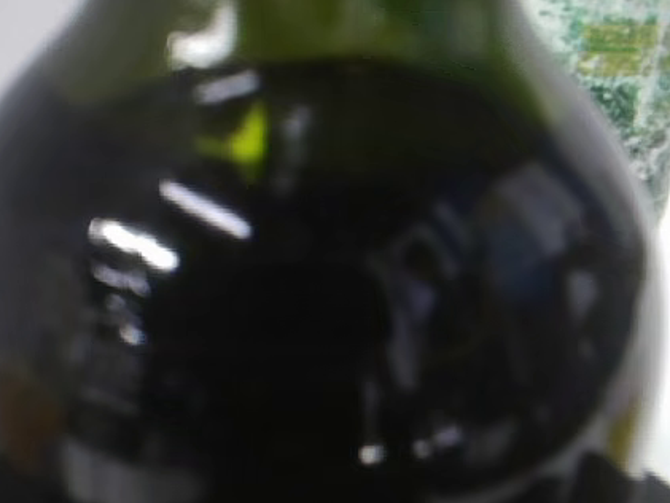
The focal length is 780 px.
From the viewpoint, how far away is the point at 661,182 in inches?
7.35

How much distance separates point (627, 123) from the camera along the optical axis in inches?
6.81

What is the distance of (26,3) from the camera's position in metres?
0.238

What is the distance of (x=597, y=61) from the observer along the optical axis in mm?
165

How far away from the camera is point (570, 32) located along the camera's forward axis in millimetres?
164
